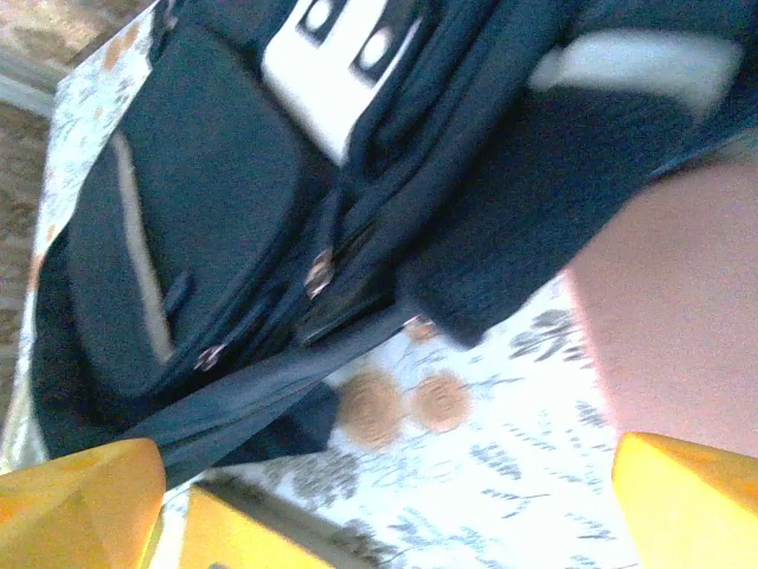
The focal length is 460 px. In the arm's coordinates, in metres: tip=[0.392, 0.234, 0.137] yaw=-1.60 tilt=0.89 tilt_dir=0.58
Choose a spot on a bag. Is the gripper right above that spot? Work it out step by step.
Bag: pixel (226, 191)
Spot straight below the gripper: (556, 428)
Offset right in the image ~ -0.121 m
Offset up in the image ~ 0.112 m
Image right, in the arm's axes = (cos(yaw), sin(yaw)) = (cos(-1.60), sin(-1.60)) = (-0.029, -1.000)
Image up, in the arm's axes = (-sin(yaw), cos(yaw)) = (1.000, -0.029)
Move = offset right * image right + offset up * image up = -0.121 * (-0.029, -1.000) + 0.112 * (1.000, -0.029) = (0.116, 0.118) m
Goal = tip + move = (0.392, 0.234) + (0.116, 0.118) = (0.508, 0.352) m
Distance to move = sqrt(0.116**2 + 0.118**2) = 0.165 m
Lined up (within 0.02 m)? 0.165 >= 0.02, so no
